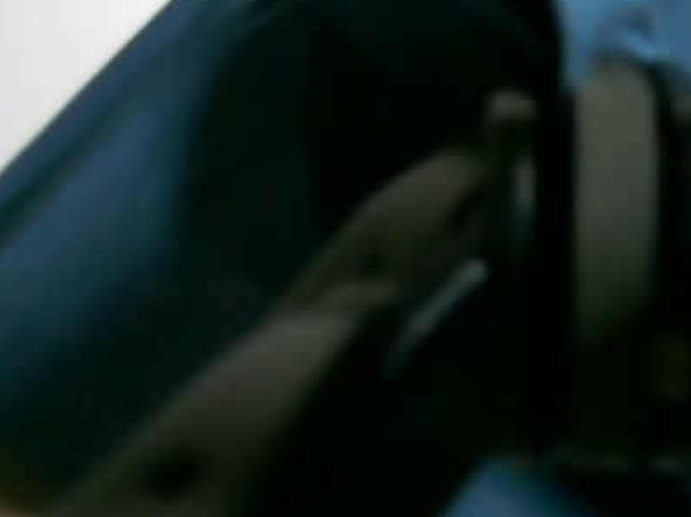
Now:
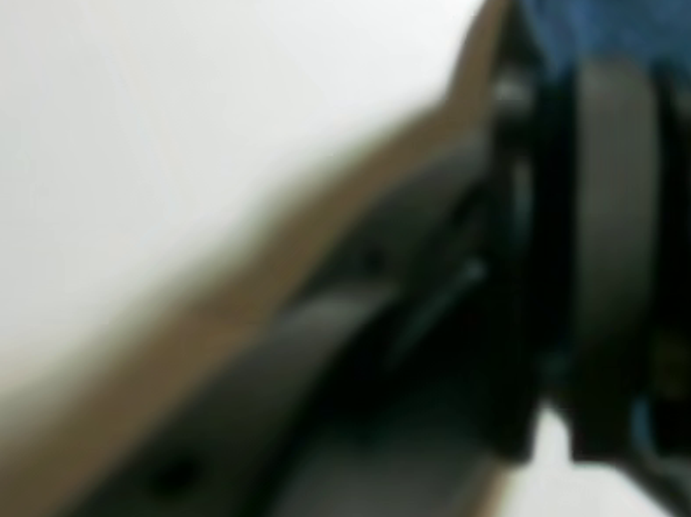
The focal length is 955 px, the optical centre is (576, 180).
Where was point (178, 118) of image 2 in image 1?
out of view
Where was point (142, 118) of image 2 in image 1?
out of view
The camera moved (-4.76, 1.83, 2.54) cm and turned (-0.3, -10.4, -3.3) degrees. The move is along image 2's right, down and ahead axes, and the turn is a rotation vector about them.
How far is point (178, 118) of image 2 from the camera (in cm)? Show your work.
Same point in image 1: out of view, so can't triangulate
Estimated depth ~ 11.0 cm
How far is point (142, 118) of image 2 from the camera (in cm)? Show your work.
Same point in image 1: out of view, so can't triangulate
Estimated depth ~ 10.9 cm
